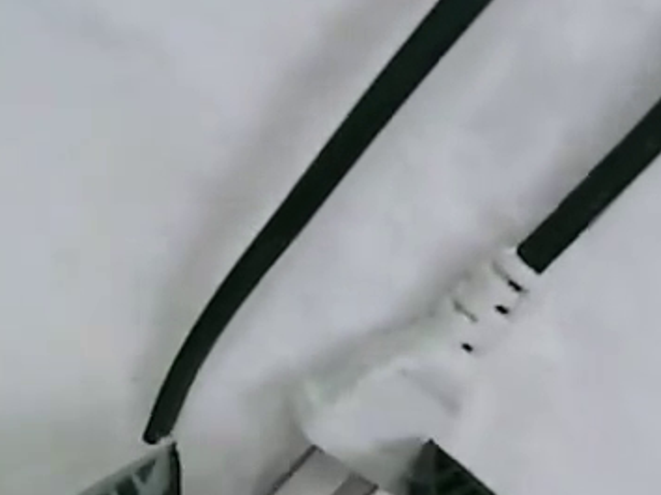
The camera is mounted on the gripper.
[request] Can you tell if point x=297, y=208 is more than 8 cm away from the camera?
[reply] Yes
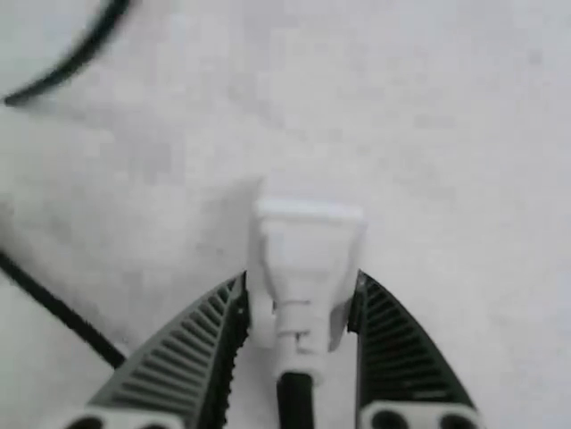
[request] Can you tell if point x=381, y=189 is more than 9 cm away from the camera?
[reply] Yes
